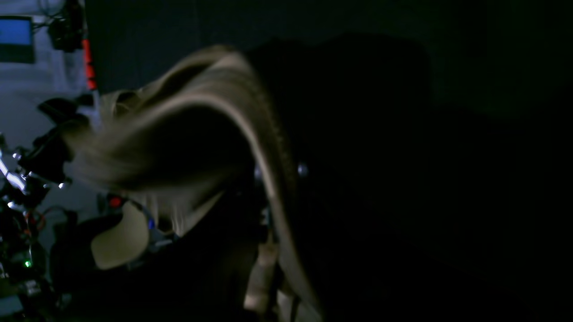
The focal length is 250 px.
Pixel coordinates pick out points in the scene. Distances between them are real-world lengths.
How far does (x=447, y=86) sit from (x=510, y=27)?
23mm

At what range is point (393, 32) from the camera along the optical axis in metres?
0.100

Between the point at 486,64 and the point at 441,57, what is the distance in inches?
0.57

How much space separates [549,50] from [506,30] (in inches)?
0.52

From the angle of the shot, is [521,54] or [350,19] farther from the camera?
[350,19]

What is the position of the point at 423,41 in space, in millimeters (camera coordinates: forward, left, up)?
(93, -52, 46)

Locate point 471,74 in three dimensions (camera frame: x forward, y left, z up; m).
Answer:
(0.084, -0.064, 0.030)

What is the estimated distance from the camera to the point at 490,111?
0.082m

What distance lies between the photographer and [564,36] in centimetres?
6.8

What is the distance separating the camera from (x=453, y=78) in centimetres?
8.8

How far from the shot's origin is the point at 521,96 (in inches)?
2.99

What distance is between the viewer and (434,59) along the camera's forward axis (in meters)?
0.091

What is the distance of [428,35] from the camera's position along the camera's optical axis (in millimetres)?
92

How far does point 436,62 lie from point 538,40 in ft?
0.090

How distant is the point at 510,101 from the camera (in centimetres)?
7.8

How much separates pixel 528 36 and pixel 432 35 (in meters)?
0.028

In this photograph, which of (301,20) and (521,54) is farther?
(301,20)

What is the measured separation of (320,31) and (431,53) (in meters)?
0.056

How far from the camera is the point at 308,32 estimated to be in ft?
0.425

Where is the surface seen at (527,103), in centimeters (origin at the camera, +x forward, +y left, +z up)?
(7.5, -7.5, 1.8)

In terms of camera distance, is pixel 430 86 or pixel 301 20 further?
pixel 301 20
